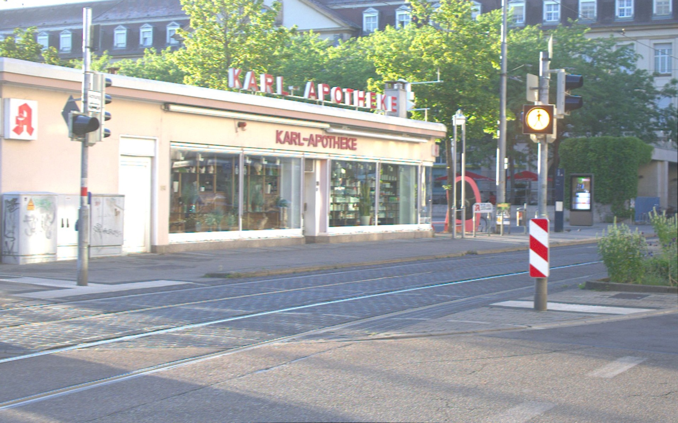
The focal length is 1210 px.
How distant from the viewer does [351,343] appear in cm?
1130

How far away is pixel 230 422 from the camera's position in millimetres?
7445

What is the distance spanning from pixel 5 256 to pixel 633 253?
12210mm

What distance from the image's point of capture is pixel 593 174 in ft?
210

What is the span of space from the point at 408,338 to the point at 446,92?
37036 mm

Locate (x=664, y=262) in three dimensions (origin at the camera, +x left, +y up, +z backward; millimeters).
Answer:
(-5334, -885, -19674)

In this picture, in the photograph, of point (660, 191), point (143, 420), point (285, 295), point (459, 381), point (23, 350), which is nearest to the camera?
point (143, 420)

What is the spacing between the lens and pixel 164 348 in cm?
1085

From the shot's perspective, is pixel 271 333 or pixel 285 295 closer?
pixel 271 333

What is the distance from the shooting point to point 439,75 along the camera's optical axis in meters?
43.2

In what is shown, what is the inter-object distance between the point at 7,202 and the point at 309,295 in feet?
30.8

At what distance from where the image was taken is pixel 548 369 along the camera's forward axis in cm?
1022

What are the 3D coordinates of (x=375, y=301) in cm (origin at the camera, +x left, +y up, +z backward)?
(-51, -122, -1587)

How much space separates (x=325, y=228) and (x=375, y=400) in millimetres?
27789

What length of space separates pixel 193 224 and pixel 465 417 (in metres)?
23.4

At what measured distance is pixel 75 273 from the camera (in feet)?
66.6

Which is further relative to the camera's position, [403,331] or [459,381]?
[403,331]

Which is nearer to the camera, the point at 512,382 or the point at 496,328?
the point at 512,382

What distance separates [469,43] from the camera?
5021 centimetres

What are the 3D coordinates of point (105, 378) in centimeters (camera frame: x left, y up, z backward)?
(179, -132, -935)

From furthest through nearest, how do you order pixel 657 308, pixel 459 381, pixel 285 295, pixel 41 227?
pixel 41 227
pixel 285 295
pixel 657 308
pixel 459 381

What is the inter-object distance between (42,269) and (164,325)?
8446 millimetres

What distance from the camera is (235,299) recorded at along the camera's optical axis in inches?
632
